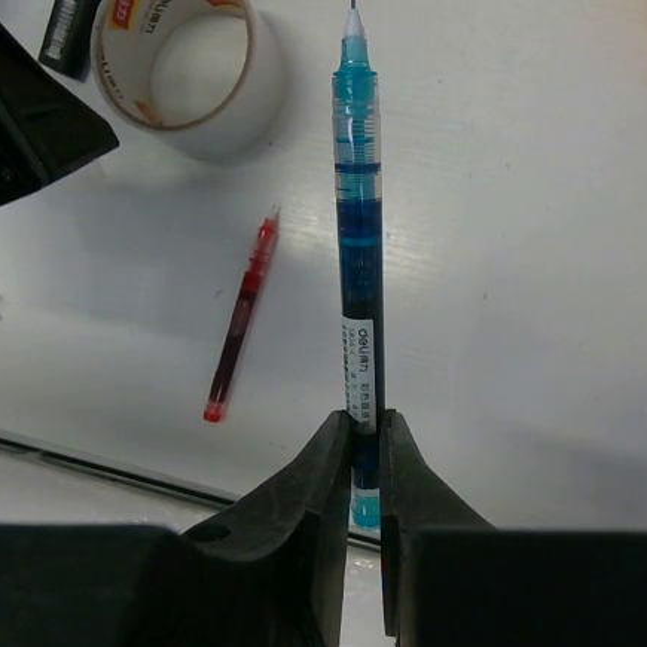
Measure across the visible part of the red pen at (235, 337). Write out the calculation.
Real size ~ 12.3 cm
Edge pixels: (210, 422), (275, 207)
Apparent size = sqrt((275 - 210)**2 + (422 - 207)**2) = 225 px
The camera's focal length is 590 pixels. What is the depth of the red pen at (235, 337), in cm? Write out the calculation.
Distance = focal length * real size / apparent size = 590 * 12.3 / 225 = 32.3 cm
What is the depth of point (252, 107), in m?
0.287
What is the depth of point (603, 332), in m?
0.292
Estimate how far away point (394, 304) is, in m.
0.308
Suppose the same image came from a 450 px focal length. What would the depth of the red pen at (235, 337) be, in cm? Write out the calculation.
Distance = focal length * real size / apparent size = 450 * 12.3 / 225 = 24.6 cm
